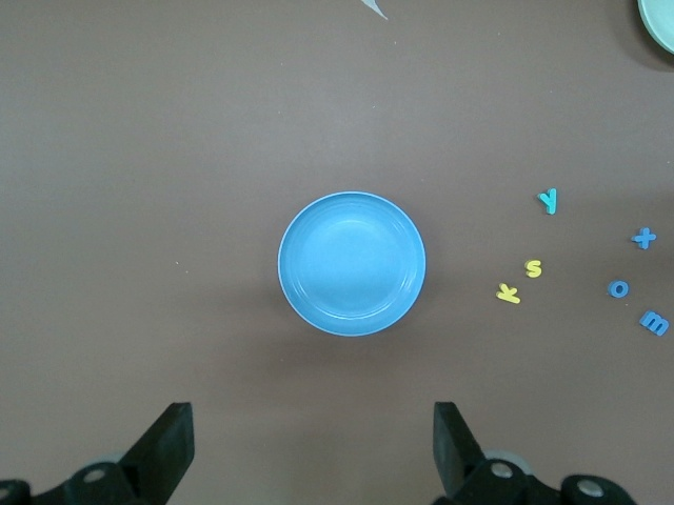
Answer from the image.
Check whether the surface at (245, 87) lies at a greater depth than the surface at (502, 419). no
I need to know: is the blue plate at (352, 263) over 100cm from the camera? no
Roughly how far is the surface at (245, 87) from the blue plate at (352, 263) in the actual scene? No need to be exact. 27cm
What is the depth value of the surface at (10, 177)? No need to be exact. 55cm
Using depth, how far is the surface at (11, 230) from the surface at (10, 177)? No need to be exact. 7cm
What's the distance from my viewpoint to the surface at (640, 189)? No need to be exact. 56cm
